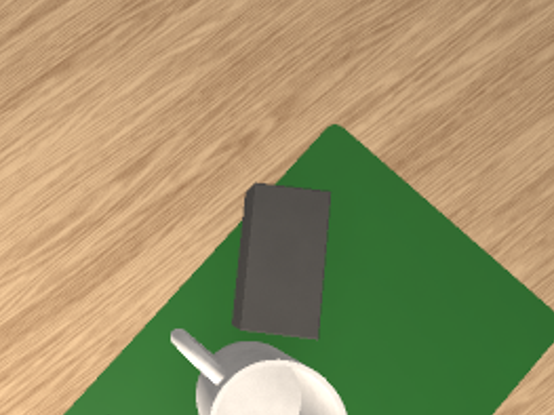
> Give me the range from the camera to point (62, 270).
0.40 metres
> Depth of the box at (281, 260) from the viewer?
0.39 metres
> Determine whether point (321, 121) is located at a distance greater than 1 metre from the camera. True or false?
False
> Checking: how far is point (112, 148) from my camera right now?
0.42 metres
